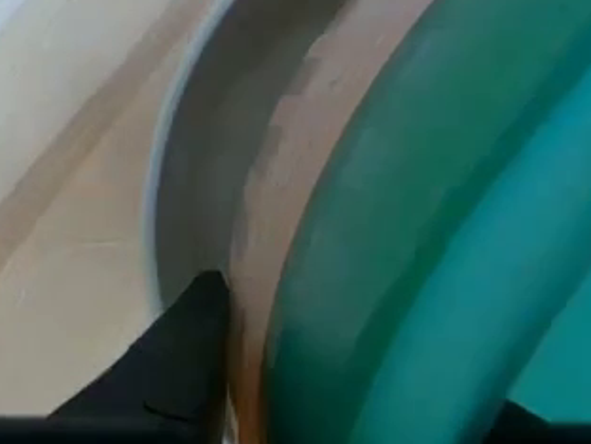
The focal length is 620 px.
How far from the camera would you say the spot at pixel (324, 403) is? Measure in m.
0.066

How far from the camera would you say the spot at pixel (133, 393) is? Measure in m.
0.062

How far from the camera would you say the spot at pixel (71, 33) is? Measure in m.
0.182

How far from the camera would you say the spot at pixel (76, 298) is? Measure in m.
0.196

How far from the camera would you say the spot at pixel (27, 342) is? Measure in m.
0.192

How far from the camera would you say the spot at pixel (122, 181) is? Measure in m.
0.195

